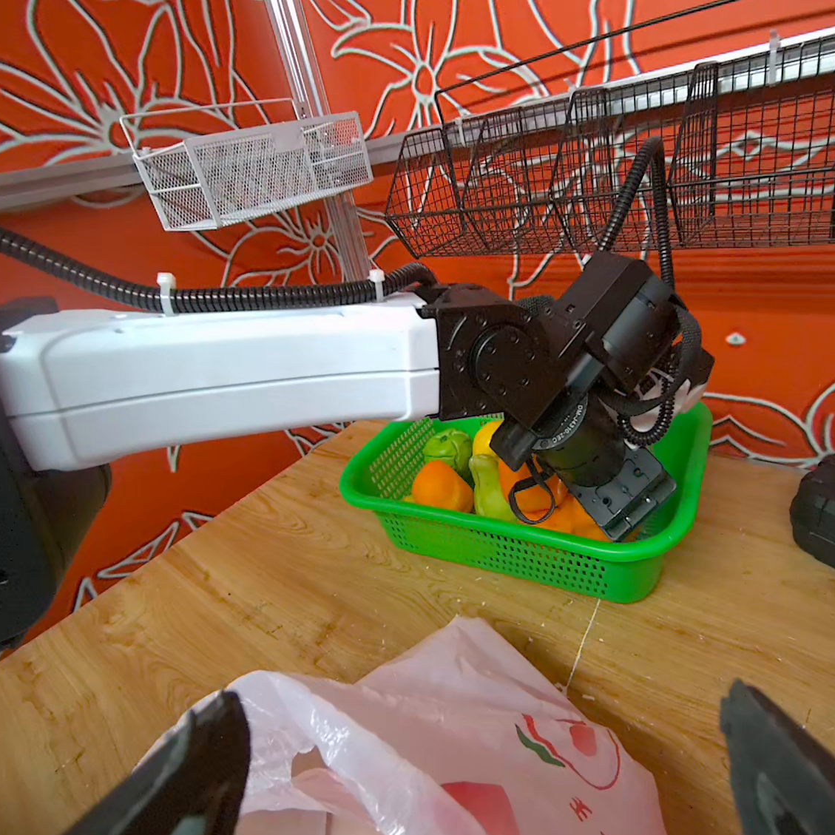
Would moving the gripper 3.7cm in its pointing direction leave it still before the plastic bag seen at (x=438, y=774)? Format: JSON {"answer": true}
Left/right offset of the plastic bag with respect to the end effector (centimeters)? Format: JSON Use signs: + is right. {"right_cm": -1.8}
